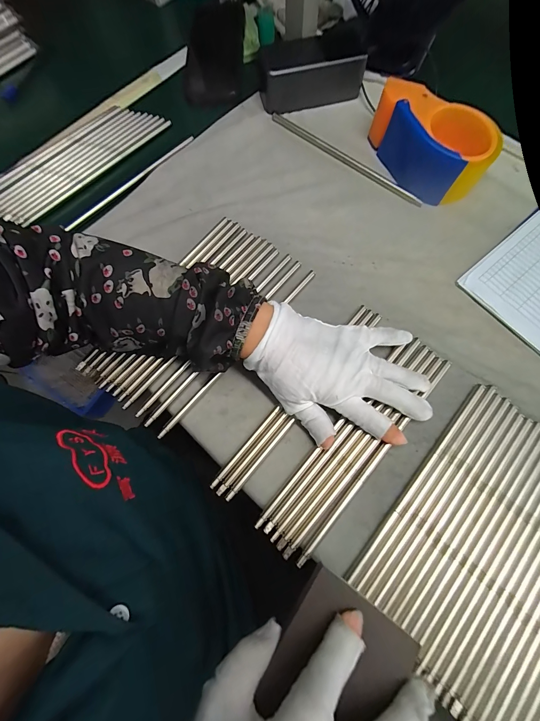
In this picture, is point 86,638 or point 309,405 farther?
point 309,405

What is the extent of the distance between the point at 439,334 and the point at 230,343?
8.50 inches

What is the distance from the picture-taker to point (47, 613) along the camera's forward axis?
13.2 centimetres

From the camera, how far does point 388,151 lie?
365 mm

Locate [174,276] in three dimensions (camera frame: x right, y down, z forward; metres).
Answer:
(-0.075, -0.066, 0.235)

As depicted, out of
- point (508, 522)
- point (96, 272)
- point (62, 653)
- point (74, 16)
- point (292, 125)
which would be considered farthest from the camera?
point (74, 16)

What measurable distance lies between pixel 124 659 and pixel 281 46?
62.8 cm

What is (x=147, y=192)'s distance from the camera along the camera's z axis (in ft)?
1.216

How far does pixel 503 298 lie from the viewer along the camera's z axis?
0.312 m

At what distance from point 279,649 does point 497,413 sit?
260 mm

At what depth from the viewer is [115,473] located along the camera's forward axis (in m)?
0.201

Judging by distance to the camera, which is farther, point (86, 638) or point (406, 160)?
point (406, 160)

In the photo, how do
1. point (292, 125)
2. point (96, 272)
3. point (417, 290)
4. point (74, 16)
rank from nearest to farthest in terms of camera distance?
point (96, 272) < point (417, 290) < point (292, 125) < point (74, 16)

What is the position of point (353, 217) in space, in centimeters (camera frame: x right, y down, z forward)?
(10.1, -17.3, 35.9)

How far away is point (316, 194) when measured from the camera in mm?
362

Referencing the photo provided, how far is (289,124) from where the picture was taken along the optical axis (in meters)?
0.407

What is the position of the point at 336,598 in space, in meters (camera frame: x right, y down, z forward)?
(0.043, 0.151, 0.189)

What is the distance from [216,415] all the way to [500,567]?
266 millimetres

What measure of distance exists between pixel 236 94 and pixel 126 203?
0.739ft

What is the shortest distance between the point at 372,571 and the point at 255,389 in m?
0.178

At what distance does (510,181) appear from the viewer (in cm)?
37.1

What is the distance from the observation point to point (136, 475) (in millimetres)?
226
